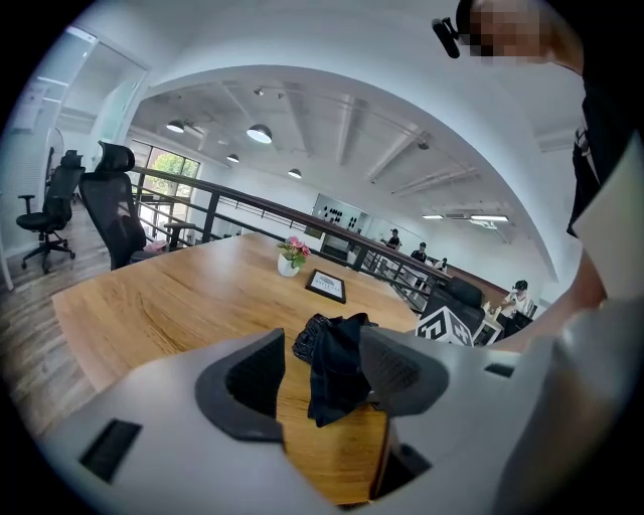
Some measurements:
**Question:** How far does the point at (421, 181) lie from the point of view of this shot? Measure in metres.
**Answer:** roughly 3.938 metres

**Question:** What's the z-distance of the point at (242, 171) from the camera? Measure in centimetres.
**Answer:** roughly 520.2 centimetres

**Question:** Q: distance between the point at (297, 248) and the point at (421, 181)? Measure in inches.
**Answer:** roughly 203.7 inches

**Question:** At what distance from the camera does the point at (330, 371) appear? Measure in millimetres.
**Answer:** roughly 168 millimetres

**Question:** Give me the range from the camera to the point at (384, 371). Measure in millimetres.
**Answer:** roughly 73 millimetres

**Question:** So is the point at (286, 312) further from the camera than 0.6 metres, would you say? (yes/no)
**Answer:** no

